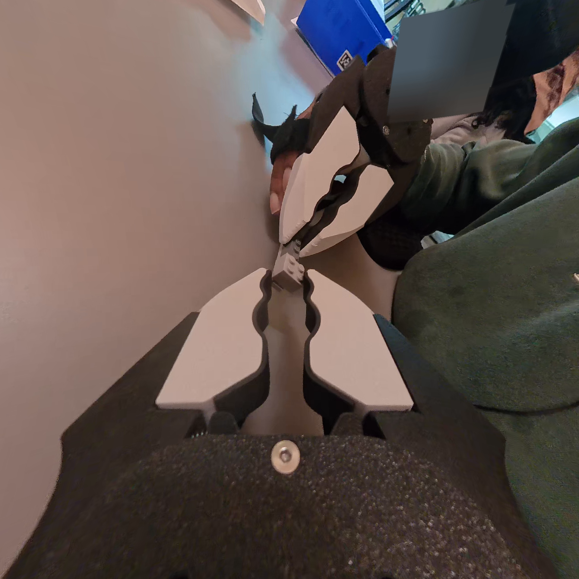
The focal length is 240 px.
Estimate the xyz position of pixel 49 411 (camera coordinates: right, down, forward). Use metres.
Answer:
(-0.091, 0.046, 0.092)

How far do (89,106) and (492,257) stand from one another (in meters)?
0.339

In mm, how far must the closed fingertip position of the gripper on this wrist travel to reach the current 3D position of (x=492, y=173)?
344

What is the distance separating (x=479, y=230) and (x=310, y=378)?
0.288 meters

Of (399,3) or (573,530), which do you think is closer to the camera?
(573,530)

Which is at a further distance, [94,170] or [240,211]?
[240,211]

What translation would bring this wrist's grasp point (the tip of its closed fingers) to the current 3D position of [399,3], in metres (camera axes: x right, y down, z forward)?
(0.963, -2.502, 1.987)

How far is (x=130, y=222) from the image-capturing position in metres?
0.138

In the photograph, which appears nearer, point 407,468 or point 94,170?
point 407,468

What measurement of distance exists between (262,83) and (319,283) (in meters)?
0.321

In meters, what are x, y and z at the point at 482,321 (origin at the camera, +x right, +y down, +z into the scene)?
(0.175, 0.029, 0.220)

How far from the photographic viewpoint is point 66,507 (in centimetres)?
4.5

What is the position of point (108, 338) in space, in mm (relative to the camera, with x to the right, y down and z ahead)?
(-83, 22, 112)

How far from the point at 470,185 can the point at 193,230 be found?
0.362 m

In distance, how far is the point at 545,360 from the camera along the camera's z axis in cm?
18.2

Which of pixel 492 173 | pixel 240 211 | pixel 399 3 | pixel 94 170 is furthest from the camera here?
pixel 399 3

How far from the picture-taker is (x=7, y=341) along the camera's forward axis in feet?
0.302

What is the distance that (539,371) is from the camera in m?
0.181

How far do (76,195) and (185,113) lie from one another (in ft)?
0.401

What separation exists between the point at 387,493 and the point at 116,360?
0.118 metres

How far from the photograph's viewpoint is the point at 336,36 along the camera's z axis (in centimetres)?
50.5

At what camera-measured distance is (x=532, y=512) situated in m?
0.148

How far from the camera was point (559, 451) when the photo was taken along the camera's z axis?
0.516 ft

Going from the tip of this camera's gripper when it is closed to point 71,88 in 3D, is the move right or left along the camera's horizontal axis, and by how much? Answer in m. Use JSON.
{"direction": "left", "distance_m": 0.129}

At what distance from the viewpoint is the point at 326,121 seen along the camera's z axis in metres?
0.149

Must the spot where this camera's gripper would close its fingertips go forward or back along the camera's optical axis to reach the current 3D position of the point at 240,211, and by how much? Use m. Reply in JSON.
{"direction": "forward", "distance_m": 0.053}

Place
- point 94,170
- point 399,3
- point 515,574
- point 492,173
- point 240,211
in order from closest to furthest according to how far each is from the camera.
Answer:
1. point 515,574
2. point 94,170
3. point 240,211
4. point 492,173
5. point 399,3
